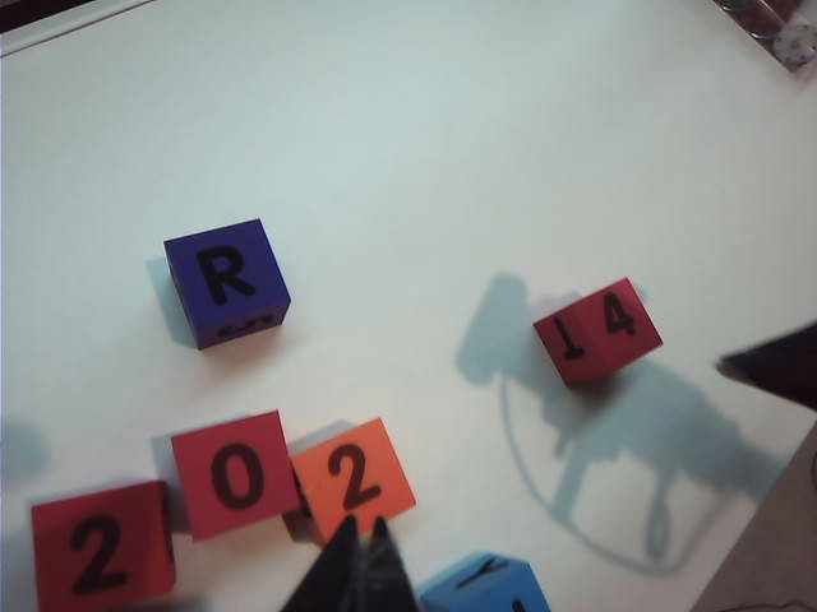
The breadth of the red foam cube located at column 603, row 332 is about 2 inches.
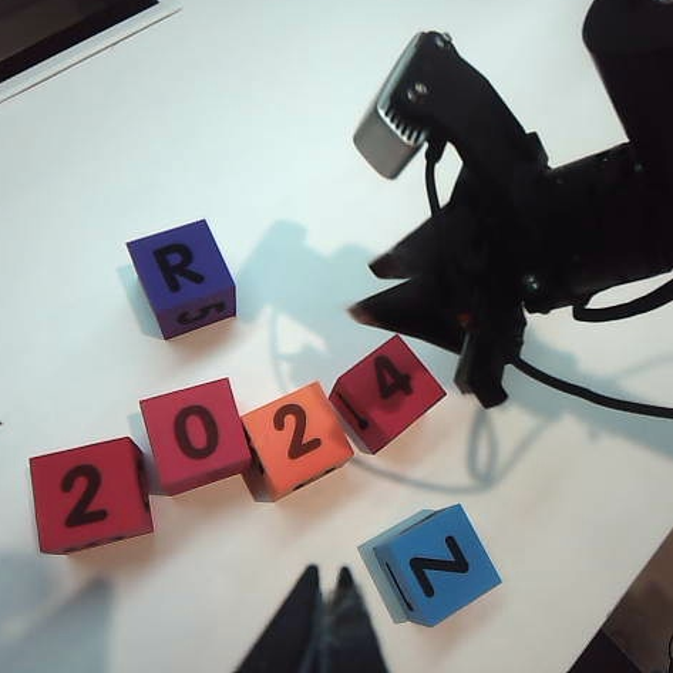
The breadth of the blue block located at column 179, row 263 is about 2 inches.
